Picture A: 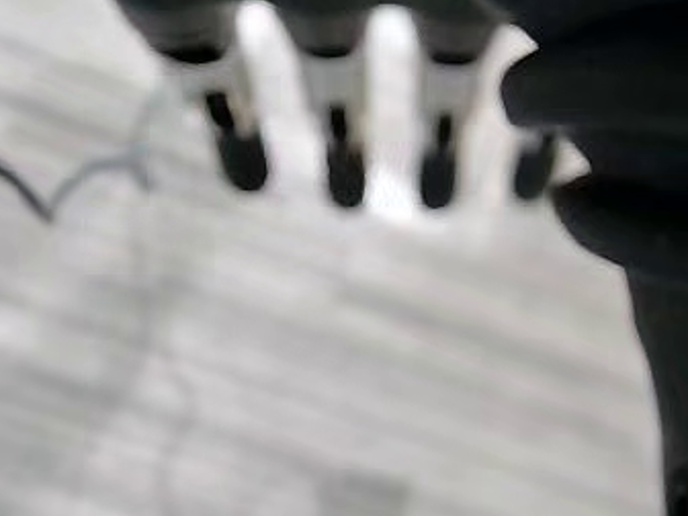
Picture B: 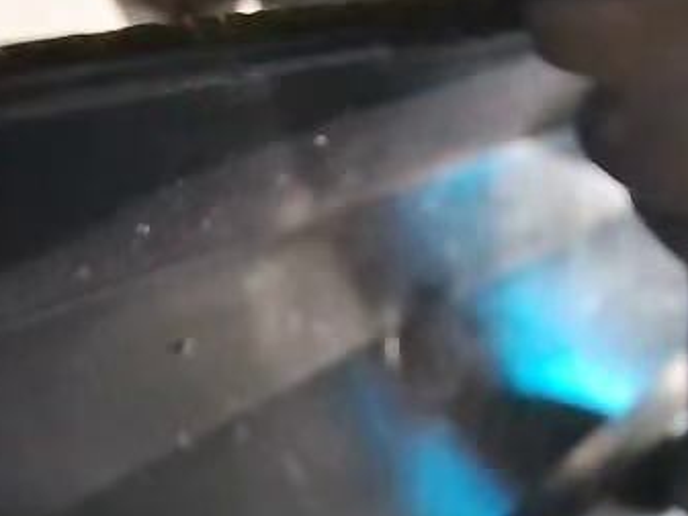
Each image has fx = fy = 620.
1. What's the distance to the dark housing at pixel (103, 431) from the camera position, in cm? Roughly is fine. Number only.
11
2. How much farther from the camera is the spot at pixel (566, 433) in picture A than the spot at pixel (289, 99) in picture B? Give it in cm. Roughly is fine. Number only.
44
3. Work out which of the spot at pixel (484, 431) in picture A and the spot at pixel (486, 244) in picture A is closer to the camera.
spot at pixel (484, 431) in picture A
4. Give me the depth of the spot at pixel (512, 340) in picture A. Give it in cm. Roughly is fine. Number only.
60
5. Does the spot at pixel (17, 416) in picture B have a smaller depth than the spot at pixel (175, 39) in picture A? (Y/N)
Y
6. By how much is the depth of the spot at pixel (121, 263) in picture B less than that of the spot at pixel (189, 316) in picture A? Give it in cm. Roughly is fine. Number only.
43
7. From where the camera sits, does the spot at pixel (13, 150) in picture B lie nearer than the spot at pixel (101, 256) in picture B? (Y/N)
Y
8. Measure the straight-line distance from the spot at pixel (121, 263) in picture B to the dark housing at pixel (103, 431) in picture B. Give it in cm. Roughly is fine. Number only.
3
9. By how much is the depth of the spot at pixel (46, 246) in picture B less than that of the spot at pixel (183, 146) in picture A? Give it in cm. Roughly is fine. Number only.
54
